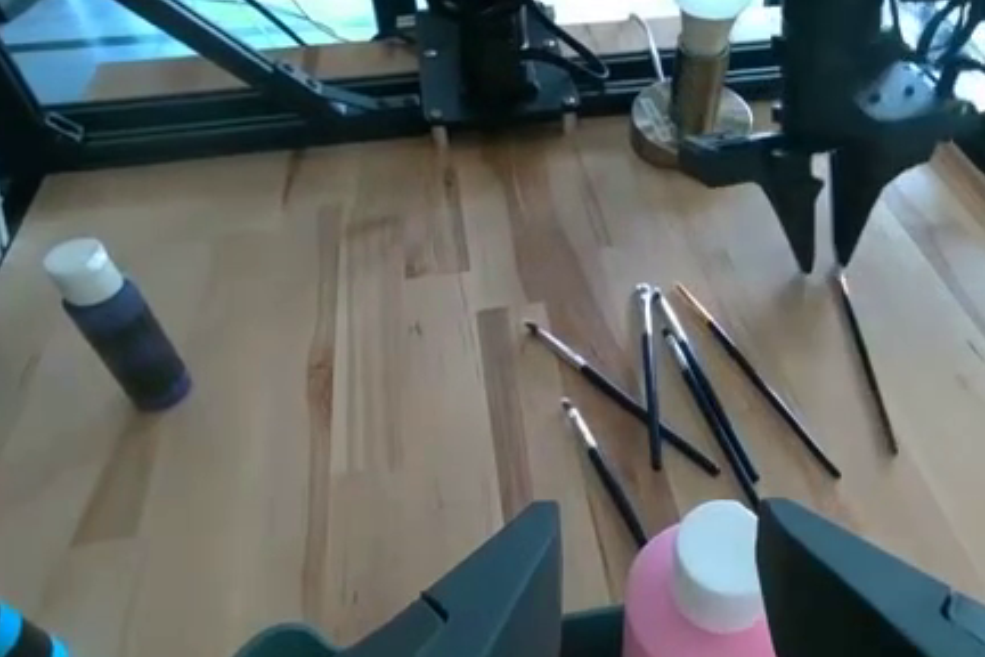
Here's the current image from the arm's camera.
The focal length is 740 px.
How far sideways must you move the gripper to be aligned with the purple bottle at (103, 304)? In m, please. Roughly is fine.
0.26 m left
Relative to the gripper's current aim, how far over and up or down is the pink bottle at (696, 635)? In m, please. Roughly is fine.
0.01 m right and 0.07 m down
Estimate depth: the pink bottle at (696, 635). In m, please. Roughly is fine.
About 0.19 m
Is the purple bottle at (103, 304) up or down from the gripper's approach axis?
Down
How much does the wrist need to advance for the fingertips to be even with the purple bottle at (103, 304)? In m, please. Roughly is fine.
About 0.26 m
